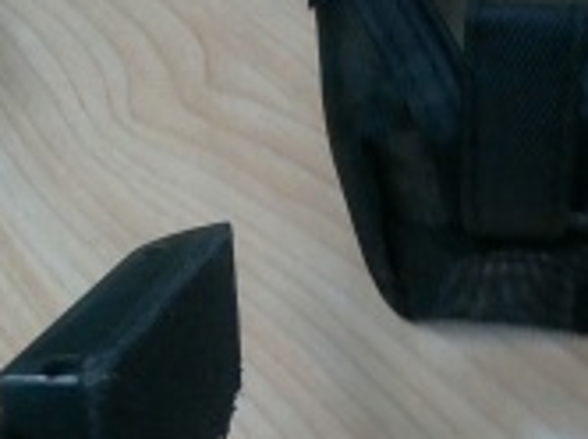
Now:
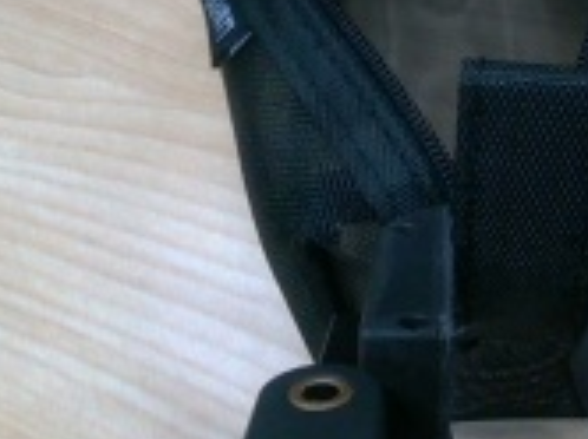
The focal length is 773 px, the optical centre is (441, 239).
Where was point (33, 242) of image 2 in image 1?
out of view
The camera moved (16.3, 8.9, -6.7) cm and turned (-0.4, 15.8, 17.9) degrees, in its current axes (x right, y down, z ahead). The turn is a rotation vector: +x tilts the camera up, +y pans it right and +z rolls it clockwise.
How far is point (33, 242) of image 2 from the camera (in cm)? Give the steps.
In image 1: out of view, so can't triangulate
Depth by eye: about 18.3 cm
